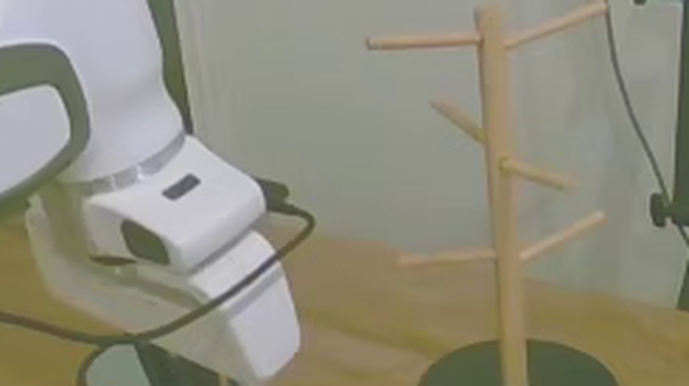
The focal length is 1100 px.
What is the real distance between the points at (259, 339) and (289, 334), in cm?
2.2
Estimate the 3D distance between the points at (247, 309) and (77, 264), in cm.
14.7
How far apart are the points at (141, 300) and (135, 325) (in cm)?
2.7
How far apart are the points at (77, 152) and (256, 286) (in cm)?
11.6
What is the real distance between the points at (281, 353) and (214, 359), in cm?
4.2
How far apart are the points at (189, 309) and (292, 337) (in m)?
0.058
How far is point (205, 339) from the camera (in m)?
0.592
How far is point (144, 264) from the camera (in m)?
0.580
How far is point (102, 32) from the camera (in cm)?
54.6
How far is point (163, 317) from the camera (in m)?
0.614
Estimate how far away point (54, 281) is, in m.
0.696
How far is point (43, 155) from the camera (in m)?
0.520
